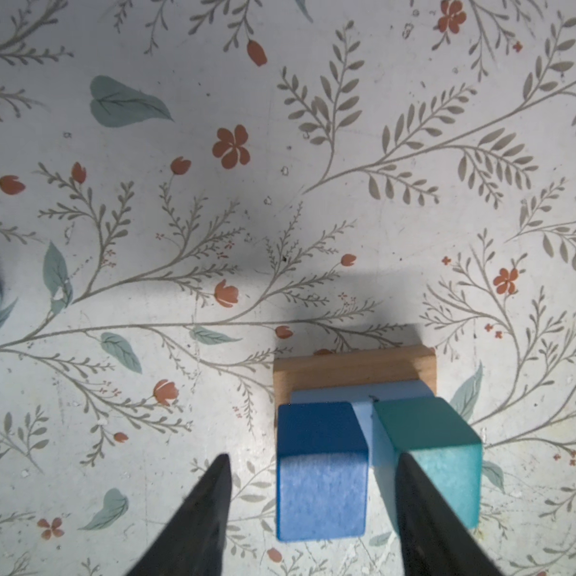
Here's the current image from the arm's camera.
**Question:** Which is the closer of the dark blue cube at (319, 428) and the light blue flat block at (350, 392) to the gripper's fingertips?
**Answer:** The dark blue cube

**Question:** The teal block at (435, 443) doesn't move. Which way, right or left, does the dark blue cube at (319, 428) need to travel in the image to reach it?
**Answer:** Right

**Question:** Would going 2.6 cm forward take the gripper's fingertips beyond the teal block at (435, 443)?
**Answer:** Yes

